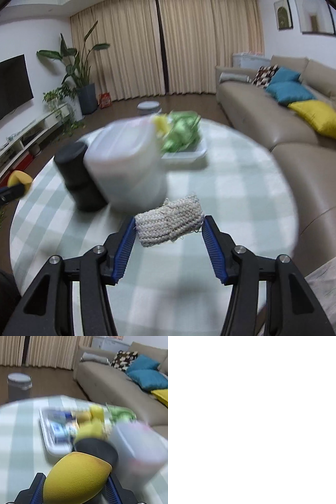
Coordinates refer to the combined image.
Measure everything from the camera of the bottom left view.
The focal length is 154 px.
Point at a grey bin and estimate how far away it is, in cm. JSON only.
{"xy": [18, 385], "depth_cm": 115.0}
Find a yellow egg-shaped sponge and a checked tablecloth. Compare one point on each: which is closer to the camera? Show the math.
Yellow egg-shaped sponge: at (76, 481), depth ≈ 9.9 cm
Checked tablecloth: at (1, 453), depth ≈ 31.1 cm
Depths: 9.9 < 31.1
Closer to the camera: yellow egg-shaped sponge
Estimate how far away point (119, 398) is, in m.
1.111
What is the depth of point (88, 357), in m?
1.866
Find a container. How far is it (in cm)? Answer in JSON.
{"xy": [138, 450], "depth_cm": 21.5}
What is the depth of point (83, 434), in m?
0.341
